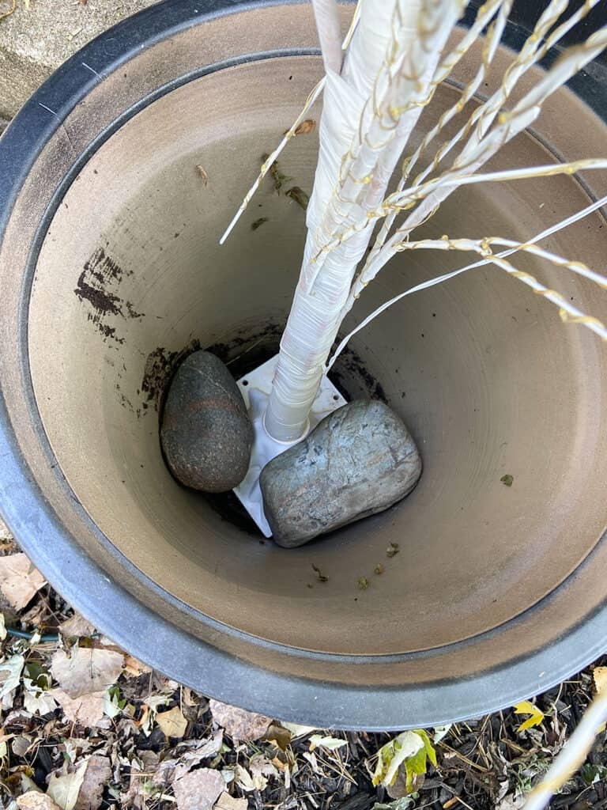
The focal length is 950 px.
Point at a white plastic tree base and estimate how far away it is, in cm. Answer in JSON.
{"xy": [266, 444], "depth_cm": 96.0}
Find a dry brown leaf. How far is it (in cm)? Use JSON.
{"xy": [87, 670], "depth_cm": 94.6}
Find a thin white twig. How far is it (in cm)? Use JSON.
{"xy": [273, 157], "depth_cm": 66.2}
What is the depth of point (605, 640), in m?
0.68
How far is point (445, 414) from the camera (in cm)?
90.2
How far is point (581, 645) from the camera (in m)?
0.68
